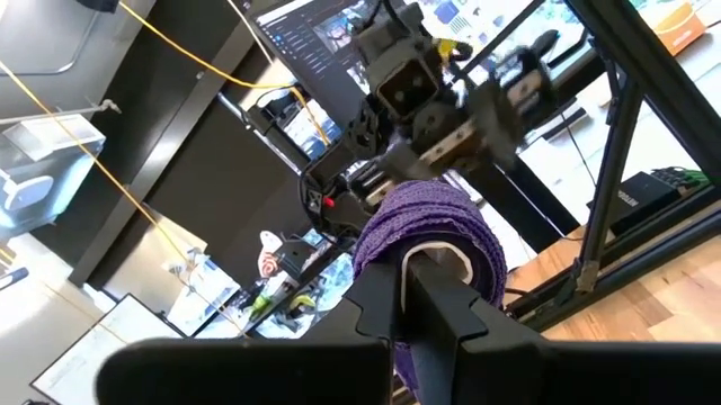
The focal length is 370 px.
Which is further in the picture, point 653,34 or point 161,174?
point 161,174

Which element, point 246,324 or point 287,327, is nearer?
point 246,324

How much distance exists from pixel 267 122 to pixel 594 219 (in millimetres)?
814

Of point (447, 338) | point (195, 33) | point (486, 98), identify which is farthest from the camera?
point (195, 33)

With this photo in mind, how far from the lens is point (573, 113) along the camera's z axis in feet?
8.822

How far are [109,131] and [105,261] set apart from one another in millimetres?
1354

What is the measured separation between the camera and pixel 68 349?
3468 millimetres

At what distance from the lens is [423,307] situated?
0.082 metres

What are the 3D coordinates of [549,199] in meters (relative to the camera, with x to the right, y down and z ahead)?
(0.625, -0.022, 1.222)

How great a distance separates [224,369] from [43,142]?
3.601 m

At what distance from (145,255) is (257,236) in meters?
1.227

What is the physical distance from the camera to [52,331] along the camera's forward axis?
3.469 meters

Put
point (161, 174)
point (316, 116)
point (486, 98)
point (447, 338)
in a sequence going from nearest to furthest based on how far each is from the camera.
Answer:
point (447, 338) → point (486, 98) → point (316, 116) → point (161, 174)

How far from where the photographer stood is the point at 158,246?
3.659 metres

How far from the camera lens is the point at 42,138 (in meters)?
2.698

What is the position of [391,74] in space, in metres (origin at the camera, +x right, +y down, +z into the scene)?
(0.024, -0.111, 0.308)

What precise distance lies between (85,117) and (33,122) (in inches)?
23.92

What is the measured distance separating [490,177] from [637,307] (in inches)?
18.24

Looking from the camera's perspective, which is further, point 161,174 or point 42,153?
point 161,174

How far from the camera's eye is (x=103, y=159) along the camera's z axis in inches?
138.35

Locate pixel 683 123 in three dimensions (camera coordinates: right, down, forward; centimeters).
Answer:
(36.4, -9.5, 41.1)

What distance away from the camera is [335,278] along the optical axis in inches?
134.70

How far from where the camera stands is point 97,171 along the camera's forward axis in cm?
350.1
